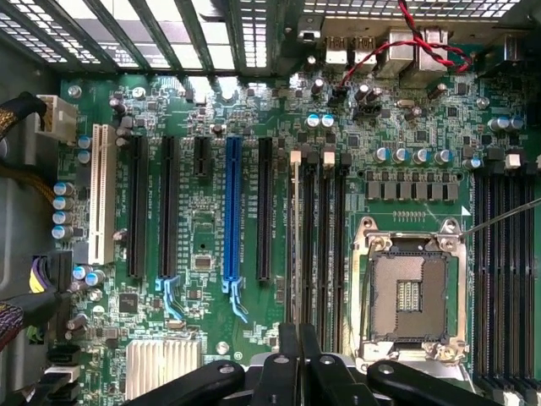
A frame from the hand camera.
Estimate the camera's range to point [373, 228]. Depth: 21.8 cm.
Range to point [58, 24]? The camera is 16.3 cm from point [58, 24].
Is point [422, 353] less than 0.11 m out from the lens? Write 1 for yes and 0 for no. 0
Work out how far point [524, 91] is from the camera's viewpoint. Point [524, 91] sits about 22.3 cm away.
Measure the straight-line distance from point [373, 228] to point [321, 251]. The distance is about 3.7 cm.
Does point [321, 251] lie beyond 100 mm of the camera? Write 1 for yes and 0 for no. 1
